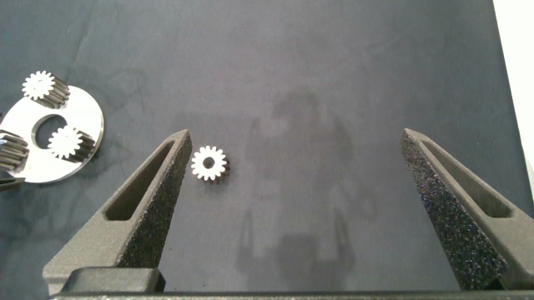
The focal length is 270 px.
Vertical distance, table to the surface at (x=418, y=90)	0 centimetres
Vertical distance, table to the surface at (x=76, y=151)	3 centimetres
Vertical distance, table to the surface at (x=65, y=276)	27 centimetres
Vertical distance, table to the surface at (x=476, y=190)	24 centimetres
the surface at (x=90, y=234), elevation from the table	26 centimetres
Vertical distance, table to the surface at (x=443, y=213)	24 centimetres
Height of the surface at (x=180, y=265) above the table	0 centimetres
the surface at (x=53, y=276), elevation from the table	27 centimetres
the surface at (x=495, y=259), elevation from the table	26 centimetres
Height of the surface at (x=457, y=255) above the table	24 centimetres
